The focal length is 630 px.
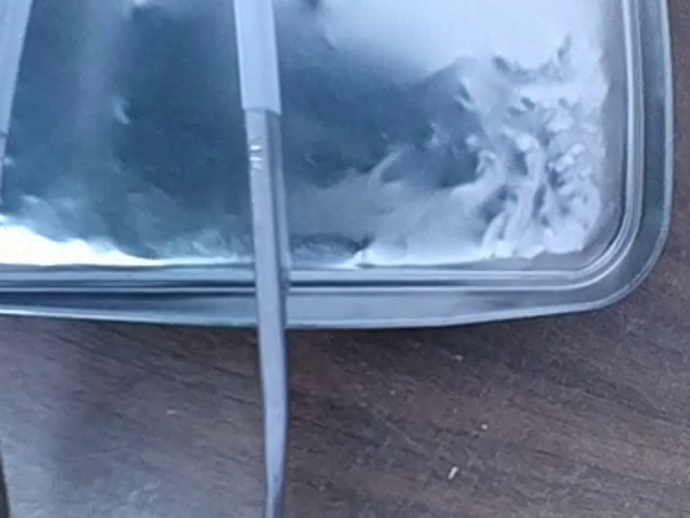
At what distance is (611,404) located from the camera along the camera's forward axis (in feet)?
0.486

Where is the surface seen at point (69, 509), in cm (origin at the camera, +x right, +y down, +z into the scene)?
(-6.3, 5.8, 12.6)

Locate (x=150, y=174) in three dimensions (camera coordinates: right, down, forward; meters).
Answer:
(-0.038, -0.017, 0.119)

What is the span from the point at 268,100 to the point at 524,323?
0.076 meters

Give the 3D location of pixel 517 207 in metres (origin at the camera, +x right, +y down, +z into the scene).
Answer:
(0.038, -0.011, 0.134)

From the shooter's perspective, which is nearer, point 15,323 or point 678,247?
point 15,323

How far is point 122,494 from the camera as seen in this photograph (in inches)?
5.03

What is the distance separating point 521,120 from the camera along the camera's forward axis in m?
0.133

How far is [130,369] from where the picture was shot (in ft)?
0.411

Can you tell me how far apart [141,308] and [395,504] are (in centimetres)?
7.5

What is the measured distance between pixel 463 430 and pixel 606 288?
46mm

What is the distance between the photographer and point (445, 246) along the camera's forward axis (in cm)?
13.2

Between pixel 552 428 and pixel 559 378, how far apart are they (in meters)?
0.013

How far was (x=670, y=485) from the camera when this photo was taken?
6.13 inches

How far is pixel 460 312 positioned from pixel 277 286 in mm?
38

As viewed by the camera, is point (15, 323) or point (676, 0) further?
point (676, 0)

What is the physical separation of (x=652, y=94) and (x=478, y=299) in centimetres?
6.6

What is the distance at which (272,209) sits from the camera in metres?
0.124

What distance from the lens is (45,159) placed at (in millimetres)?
114

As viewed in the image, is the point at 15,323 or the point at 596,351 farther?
the point at 596,351

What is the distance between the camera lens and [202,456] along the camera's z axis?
0.130 metres
